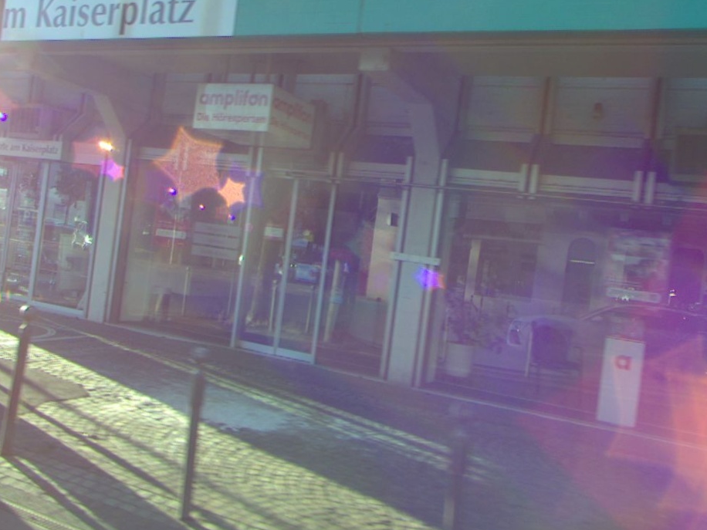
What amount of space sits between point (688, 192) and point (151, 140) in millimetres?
7053

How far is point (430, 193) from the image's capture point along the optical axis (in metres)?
8.89

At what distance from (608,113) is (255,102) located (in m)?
3.96

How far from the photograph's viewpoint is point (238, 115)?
328 inches

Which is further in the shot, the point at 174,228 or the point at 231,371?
the point at 174,228

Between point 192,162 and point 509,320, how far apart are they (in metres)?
4.68

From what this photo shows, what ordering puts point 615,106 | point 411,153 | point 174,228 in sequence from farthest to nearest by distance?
point 174,228 → point 411,153 → point 615,106

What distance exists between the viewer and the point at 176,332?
10791 mm

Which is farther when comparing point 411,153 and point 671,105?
point 411,153

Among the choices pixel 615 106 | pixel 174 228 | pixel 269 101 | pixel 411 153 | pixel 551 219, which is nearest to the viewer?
pixel 269 101

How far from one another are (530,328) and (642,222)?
339cm

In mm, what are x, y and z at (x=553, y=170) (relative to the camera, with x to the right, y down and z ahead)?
(2200, -1012, 8675)

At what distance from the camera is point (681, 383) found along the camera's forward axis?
554 inches

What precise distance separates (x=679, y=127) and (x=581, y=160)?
104 centimetres

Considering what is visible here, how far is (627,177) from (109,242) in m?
6.90

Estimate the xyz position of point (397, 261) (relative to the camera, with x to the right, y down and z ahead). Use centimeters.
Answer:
(50, -4, 899)

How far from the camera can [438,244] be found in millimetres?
8845

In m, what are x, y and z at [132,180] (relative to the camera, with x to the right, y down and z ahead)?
(-3.20, -1.18, 10.72)

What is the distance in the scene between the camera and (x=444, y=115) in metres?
8.79

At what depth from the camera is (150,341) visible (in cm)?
995

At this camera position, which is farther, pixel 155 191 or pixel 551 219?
pixel 551 219

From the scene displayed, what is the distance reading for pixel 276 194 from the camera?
584 inches

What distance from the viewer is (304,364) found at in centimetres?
961
